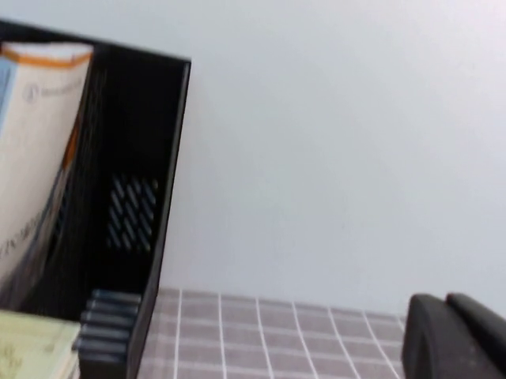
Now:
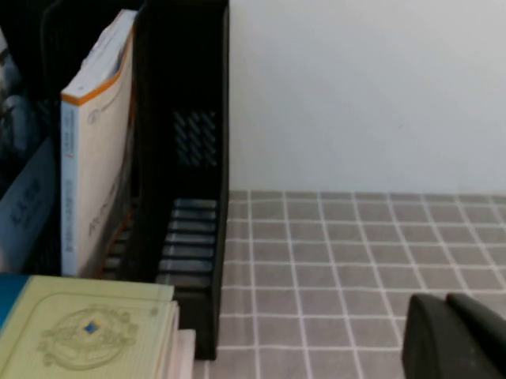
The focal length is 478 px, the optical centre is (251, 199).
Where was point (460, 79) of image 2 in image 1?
[397, 182]
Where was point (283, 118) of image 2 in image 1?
[226, 203]
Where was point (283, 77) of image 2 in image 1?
[231, 159]
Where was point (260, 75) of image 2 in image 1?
[208, 154]
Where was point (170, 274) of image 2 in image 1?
hidden
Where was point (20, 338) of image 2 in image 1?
out of view
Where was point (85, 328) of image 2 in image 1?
out of view
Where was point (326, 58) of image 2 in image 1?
[274, 144]
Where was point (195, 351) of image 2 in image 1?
out of view
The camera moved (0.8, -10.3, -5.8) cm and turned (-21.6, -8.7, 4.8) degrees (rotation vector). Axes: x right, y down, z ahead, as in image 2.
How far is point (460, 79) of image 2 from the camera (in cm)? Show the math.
In image 1: (397, 182)
Lens distortion: small
Without the rotation = (397, 182) rotated by (21.6, 8.7, -4.8) degrees = (491, -37)
Disparity in y = -37 - 79 = -116 px
Pixels from centre = -37 - 199 = -236 px
Depth = (focal length * move down - pixels from centre * move ahead) / disparity = (478 * (-10.3) - (-236) * (-5.8)) / (-116) = (-4923.4 - 1368.8) / (-116) = -6292.2 / (-116) = 54.2 cm
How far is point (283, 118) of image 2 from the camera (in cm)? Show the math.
In image 1: (226, 203)
Lens distortion: small
Without the rotation = (226, 203) rotated by (21.6, 8.7, -4.8) degrees = (293, 13)
Disparity in y = 13 - 118 = -105 px
Pixels from centre = 13 - 199 = -186 px
Depth = (focal length * move down - pixels from centre * move ahead) / disparity = (478 * (-10.3) - (-186) * (-5.8)) / (-105) = (-4923.4 - 1078.8) / (-105) = -6002.2 / (-105) = 57.2 cm
